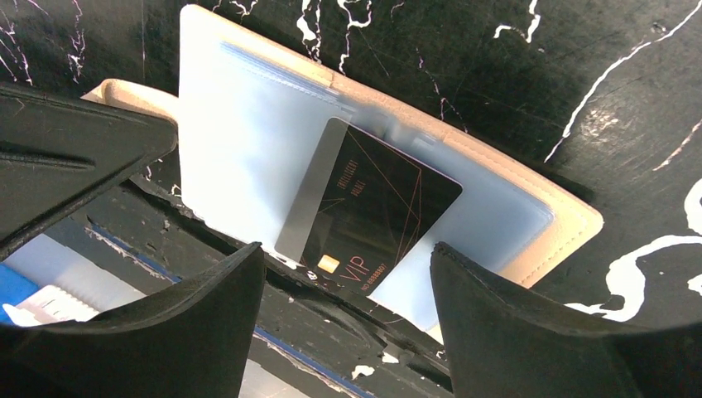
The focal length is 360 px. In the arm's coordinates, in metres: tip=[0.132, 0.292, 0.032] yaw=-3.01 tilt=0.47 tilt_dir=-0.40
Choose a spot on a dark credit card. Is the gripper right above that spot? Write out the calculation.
Dark credit card: at (388, 196)
Spot straight below the gripper: (357, 231)
Gap right in the image ≈ 0.013 m
Gap up in the image ≈ 0.021 m
Image right, in the arm's axes = (cos(yaw), sin(yaw)) = (cos(-3.01), sin(-3.01)) = (-0.991, -0.131)
Image up, in the arm's axes = (-sin(yaw), cos(yaw)) = (0.131, -0.991)
Move = gap right × image right + gap up × image up = 0.013 × (-0.991, -0.131) + 0.021 × (0.131, -0.991) = (-0.010, -0.023) m
New position = tip + move = (0.132, 0.292) + (-0.010, -0.023) = (0.122, 0.269) m
Length of the move = √((-0.010)² + (-0.023)²) = 0.025 m
Lined up (within 0.02 m)? 0.025 ≥ 0.02, so no
